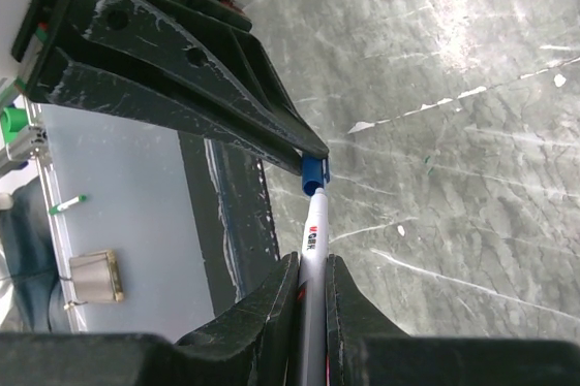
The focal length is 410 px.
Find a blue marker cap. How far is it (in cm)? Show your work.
Location: (315, 175)
Opposite edges: (302, 175), (329, 175)
Size in the image = 329 - 302 = 27 px
True size ≈ 1.4 cm
Distance = focal length × true size / size in the image = 410 × 1.4 / 27 = 21.3 cm
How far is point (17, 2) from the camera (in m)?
0.144
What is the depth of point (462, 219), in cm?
28.3
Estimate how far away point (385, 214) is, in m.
0.319
